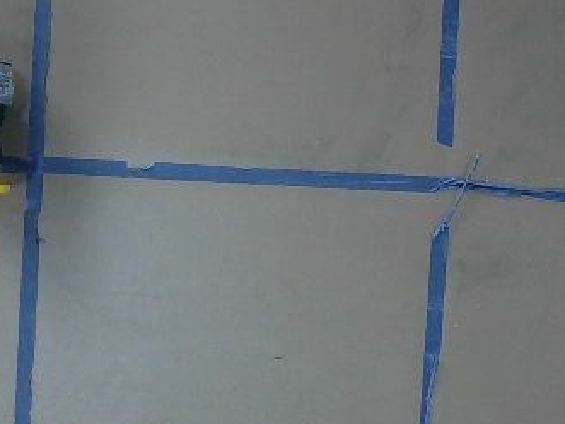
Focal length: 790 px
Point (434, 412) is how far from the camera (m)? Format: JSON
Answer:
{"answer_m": 0.470}
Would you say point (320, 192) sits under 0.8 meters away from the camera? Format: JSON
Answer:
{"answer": true}
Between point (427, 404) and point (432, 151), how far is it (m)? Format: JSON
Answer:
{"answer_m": 0.149}
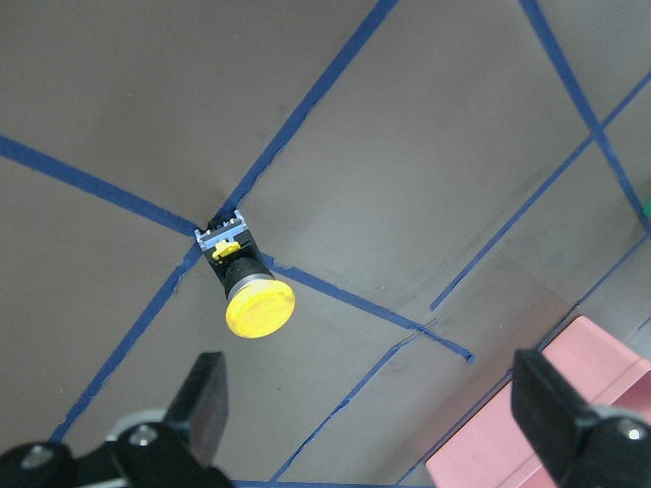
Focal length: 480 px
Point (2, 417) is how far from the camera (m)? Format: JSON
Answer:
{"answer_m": 0.314}
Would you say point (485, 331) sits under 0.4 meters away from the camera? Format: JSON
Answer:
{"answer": false}
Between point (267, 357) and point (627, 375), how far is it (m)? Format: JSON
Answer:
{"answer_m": 0.422}
